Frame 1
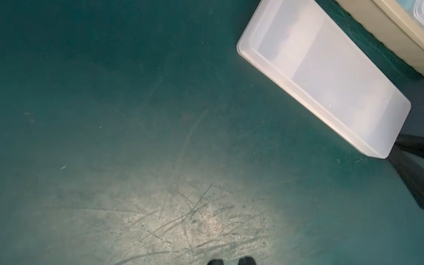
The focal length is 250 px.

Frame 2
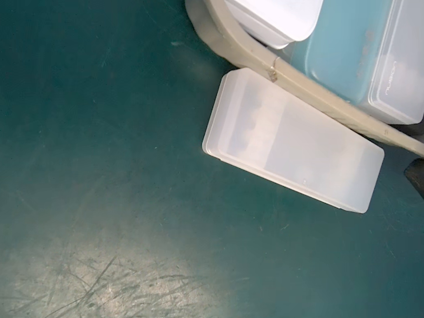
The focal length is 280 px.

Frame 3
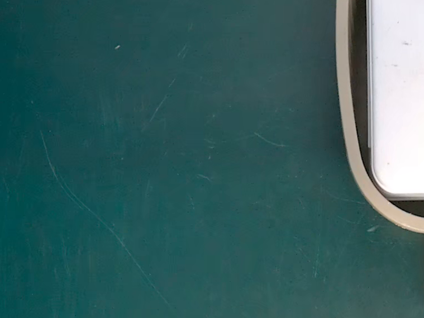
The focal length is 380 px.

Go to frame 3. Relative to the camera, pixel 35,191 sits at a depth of 38.7 centimeters.
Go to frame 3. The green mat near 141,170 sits 35.7 centimeters from the camera.
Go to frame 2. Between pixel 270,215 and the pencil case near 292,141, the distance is 7.2 centimeters.
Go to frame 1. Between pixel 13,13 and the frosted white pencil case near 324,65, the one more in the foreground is pixel 13,13.
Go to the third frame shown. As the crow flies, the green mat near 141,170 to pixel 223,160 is 7.3 centimeters.
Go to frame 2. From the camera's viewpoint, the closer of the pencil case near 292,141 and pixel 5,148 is pixel 5,148.
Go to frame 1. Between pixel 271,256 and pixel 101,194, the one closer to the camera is pixel 101,194.
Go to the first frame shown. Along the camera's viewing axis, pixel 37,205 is 19.3 centimeters out.
